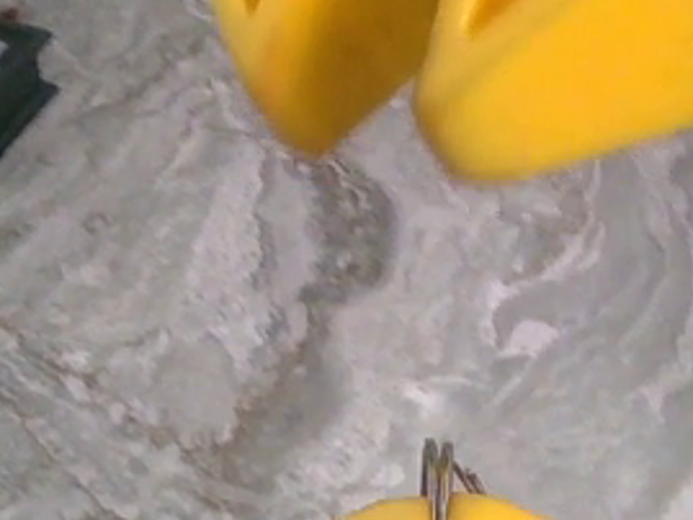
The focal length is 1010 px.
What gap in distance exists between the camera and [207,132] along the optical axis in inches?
23.60

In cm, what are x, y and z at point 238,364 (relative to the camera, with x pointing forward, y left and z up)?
(49.3, 5.1, -4.9)

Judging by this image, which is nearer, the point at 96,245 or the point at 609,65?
the point at 609,65

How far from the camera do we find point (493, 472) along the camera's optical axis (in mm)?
467

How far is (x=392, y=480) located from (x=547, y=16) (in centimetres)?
38.9

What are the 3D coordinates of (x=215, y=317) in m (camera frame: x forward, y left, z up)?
(0.510, 0.064, -0.028)

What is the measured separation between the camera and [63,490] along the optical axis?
44.3cm

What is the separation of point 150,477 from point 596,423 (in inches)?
8.22

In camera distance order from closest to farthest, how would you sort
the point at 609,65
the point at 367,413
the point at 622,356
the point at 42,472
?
the point at 609,65 → the point at 42,472 → the point at 367,413 → the point at 622,356

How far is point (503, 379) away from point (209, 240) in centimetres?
17.0

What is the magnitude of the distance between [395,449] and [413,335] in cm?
6.6

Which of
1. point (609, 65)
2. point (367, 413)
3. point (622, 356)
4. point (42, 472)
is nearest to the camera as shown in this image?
point (609, 65)

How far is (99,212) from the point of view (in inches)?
21.59

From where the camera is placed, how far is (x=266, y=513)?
0.444 m

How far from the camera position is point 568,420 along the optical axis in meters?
0.489

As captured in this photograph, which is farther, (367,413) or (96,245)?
(96,245)

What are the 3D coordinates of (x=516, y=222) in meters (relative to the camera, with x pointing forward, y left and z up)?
(0.575, -0.098, 0.022)

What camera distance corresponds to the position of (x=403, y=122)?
623 millimetres

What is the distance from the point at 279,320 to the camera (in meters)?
0.513

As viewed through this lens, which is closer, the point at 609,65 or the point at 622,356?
the point at 609,65

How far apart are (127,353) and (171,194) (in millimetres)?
108

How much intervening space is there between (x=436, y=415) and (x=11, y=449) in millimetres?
190

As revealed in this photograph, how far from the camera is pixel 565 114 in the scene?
0.325 feet
